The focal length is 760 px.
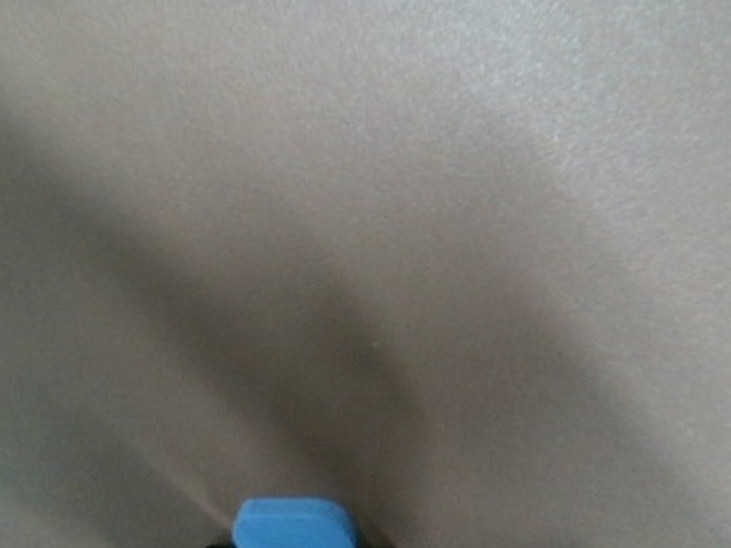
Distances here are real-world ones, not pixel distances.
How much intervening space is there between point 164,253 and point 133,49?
37mm

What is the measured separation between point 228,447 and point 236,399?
0.41 inches

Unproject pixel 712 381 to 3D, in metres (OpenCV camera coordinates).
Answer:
(0.065, 0.020, 0.141)

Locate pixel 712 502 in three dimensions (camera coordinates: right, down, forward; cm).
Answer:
(6.8, 4.5, 14.6)

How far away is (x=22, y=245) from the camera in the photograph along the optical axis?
14.4 cm

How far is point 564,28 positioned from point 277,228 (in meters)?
0.061

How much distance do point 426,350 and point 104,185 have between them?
6.8 cm

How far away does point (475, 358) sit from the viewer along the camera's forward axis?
14.3cm

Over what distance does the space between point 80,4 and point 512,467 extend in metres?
0.118

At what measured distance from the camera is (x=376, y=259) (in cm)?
14.1

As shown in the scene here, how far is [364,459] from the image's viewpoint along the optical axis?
0.486 ft

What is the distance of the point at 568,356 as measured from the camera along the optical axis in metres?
0.142

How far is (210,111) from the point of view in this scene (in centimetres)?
13.7

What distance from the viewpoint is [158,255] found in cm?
14.3

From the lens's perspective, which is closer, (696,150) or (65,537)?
(696,150)

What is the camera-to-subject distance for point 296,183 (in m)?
0.139

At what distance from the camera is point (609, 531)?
0.148 meters

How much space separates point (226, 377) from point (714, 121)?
10.0cm

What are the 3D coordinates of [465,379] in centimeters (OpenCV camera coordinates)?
(1.9, 2.0, 14.4)
